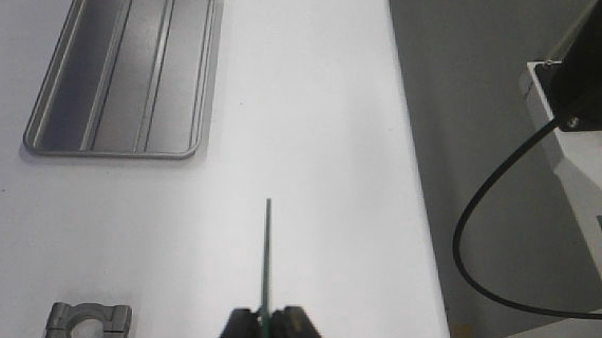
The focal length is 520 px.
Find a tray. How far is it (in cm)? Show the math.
Pixel: (121, 94)
Endpoints: (46, 73), (207, 77)
Apparent size = √((207 - 46)² + (77 - 73)²) = 161 px
Physical size ≈ 14.5 cm
Distance from the camera = focal length × physical size / apparent size = 520 × 14.5 / 161 = 46.8 cm
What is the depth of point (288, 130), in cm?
45.2
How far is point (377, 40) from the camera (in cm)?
51.5
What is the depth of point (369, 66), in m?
0.496
